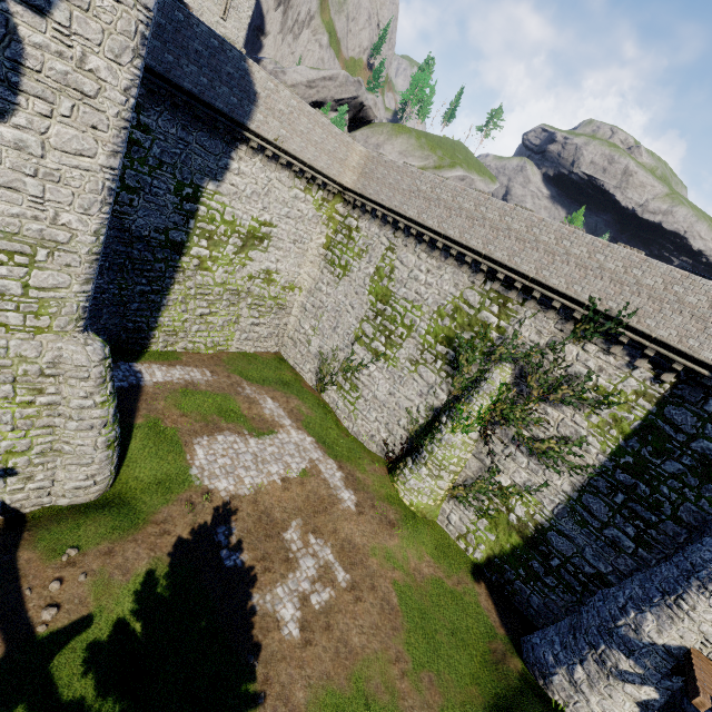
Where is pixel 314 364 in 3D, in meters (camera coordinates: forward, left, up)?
(26.39, 3.09, -0.62)

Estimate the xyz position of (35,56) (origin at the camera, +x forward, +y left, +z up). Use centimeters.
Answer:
(738, 666, 622)

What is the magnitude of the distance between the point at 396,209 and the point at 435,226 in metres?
3.00

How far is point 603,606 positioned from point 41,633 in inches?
712

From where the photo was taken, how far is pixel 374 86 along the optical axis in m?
71.6

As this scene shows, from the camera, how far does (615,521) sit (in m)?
15.2

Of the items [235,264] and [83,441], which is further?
[235,264]

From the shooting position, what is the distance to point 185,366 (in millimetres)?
20656

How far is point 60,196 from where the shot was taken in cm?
888

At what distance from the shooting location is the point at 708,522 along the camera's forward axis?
13.4m

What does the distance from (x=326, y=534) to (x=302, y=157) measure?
803 inches

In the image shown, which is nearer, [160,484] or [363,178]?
[160,484]

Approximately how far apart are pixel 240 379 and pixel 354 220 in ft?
42.6

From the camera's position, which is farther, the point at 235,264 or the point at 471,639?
the point at 235,264

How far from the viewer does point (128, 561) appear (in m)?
11.3

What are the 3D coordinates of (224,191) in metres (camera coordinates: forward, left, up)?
(19.56, 7.24, 9.02)

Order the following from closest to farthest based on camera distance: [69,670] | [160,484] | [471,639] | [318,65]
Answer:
[69,670], [160,484], [471,639], [318,65]

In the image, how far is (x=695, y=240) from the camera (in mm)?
74500

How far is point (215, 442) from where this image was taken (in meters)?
17.2

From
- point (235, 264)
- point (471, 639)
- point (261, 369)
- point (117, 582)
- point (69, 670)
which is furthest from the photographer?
point (261, 369)

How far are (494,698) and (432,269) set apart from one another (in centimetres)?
1929

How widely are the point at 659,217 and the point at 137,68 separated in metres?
98.5

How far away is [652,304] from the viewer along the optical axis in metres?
14.2
